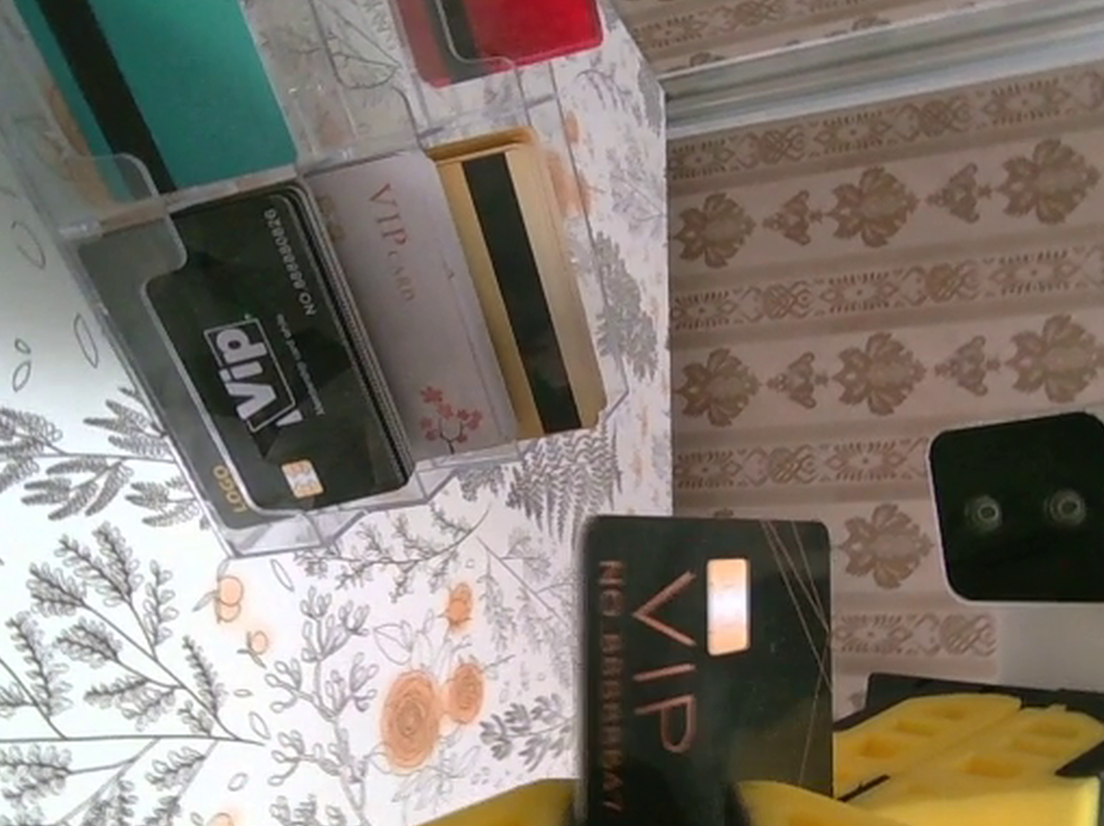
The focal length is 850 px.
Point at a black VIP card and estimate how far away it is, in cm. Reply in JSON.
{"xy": [254, 313], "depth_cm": 22.0}
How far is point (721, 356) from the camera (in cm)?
73.8
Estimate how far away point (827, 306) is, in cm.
70.7
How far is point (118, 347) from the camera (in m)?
0.220
